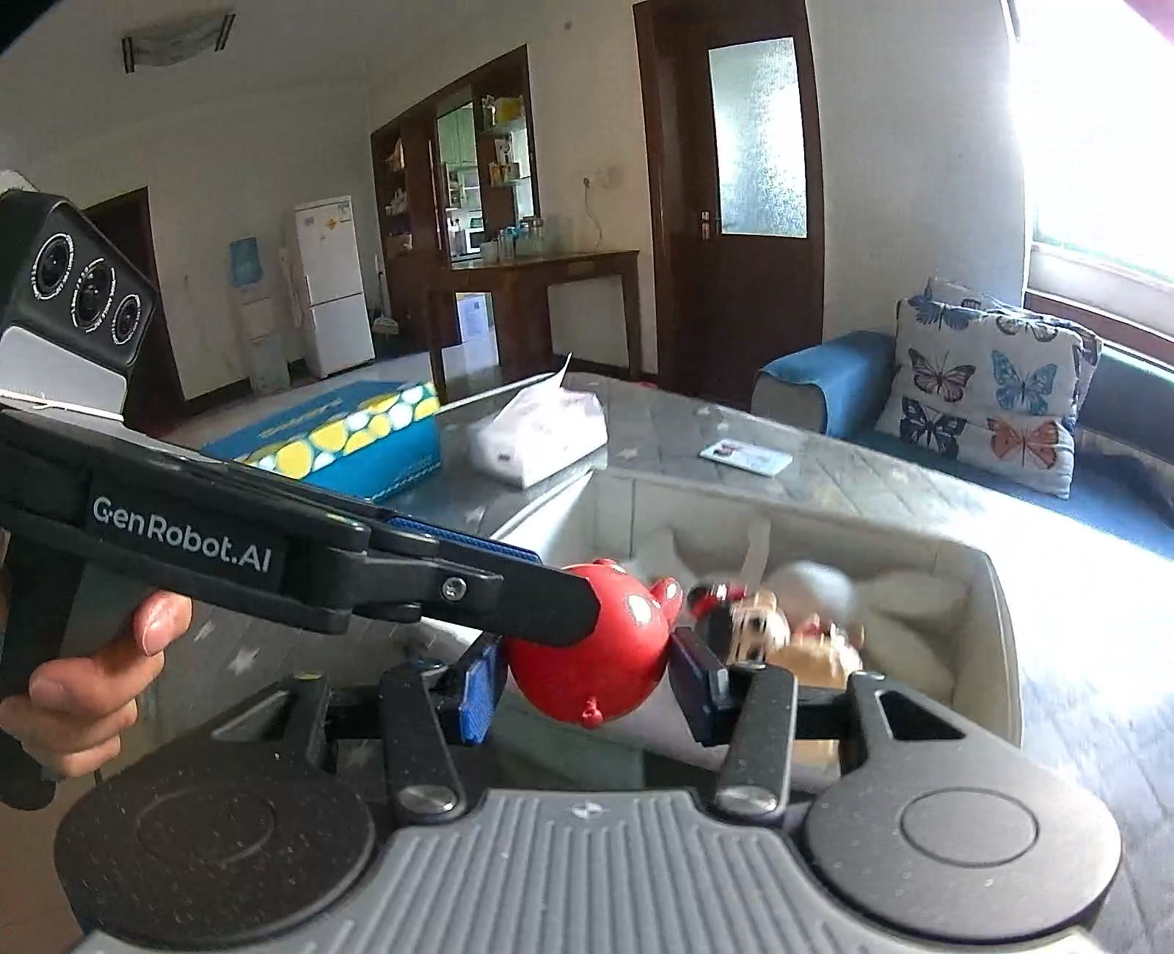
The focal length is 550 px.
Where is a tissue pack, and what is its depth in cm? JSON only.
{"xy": [540, 439], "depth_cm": 52.1}
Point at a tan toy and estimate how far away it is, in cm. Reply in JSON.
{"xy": [815, 657], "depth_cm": 21.8}
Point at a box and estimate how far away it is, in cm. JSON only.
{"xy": [991, 610], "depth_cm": 23.1}
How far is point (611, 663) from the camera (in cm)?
12.7
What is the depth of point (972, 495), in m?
0.45
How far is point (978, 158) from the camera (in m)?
1.16
